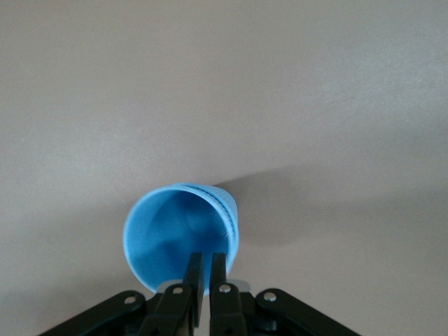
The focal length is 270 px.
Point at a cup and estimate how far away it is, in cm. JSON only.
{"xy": [179, 220], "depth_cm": 28.1}
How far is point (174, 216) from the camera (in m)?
0.273
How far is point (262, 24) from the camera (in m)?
0.291
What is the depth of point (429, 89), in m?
0.268
